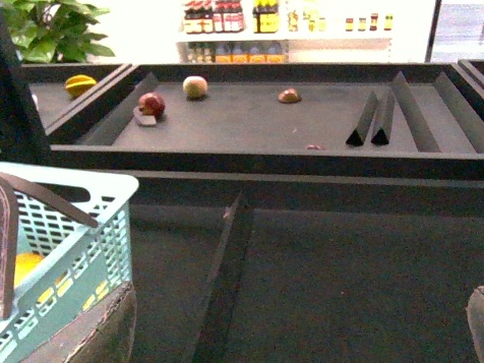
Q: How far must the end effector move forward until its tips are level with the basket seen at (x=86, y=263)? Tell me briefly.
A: 11.3 inches or so.
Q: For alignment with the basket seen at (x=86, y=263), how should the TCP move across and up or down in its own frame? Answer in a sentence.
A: Move 8.5 inches to the left and 8.4 inches down.
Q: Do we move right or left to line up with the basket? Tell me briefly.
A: The basket? left.
